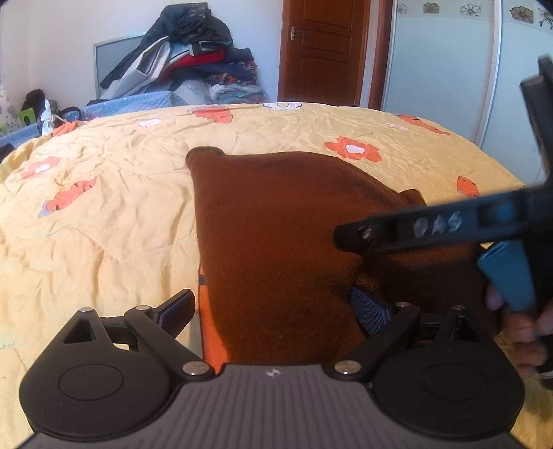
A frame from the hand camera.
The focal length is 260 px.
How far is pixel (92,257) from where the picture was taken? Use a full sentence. The photo places pixel (92,257) at a depth of 187 millimeters.
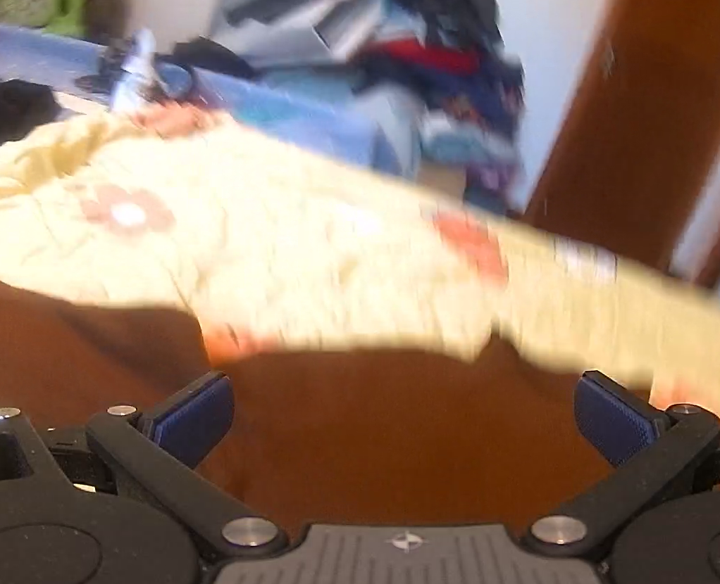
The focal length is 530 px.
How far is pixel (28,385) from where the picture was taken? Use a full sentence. The photo places pixel (28,385) at a depth of 260 millimeters.
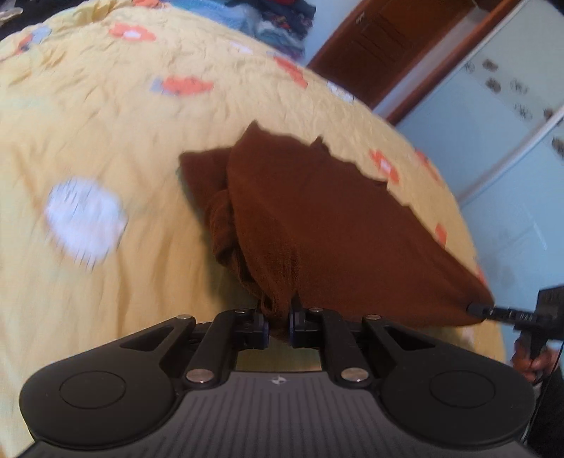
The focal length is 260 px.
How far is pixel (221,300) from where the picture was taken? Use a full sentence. The photo places pixel (221,300) at a depth of 184 millimeters.
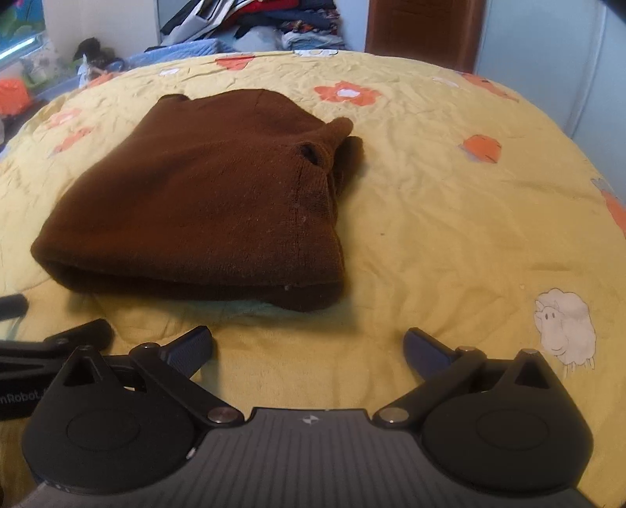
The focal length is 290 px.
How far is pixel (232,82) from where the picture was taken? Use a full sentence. The photo places pixel (232,82) at a depth of 408 millimeters.
